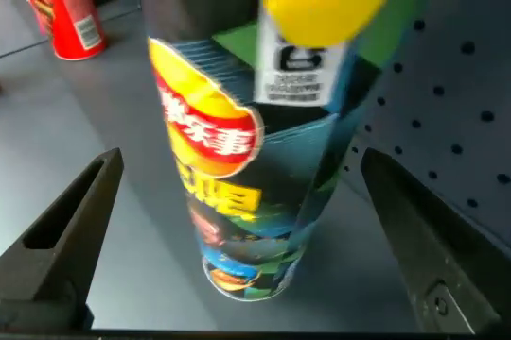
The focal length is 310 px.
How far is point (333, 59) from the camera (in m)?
0.07
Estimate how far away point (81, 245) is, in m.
0.09
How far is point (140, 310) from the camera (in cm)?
21.7
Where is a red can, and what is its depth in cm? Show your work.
Location: (67, 17)
Opposite edges: (46, 33), (97, 16)
Size in the image = sqrt((97 - 46)**2 + (33 - 16)**2) = 54 px
Physical size ~ 6.2 cm
Distance = focal length * physical size / size in the image = 310 * 6.2 / 54 = 35.6 cm
